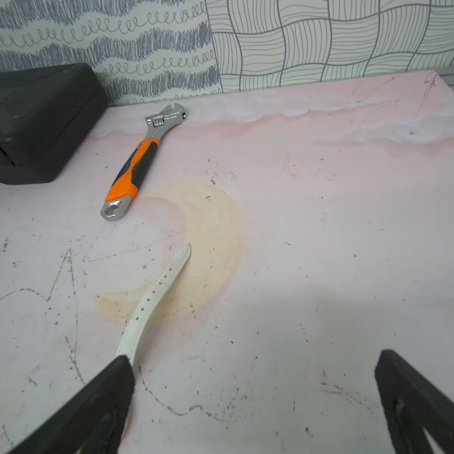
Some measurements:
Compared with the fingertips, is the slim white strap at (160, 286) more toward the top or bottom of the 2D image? Top.
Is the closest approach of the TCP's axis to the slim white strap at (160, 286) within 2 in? No.
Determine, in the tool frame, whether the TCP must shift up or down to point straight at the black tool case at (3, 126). Up.
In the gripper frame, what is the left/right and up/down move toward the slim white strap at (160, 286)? Left: 7.3 cm, then down: 4.4 cm.
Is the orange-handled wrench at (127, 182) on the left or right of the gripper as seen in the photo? Left.
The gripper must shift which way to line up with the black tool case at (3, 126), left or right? Left.
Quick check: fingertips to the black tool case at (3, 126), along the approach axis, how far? 23.0 cm.
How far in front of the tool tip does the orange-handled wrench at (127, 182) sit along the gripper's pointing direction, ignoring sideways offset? 20.5 cm.
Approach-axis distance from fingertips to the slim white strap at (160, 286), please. 9.6 cm.
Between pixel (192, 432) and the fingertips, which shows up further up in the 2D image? The fingertips.
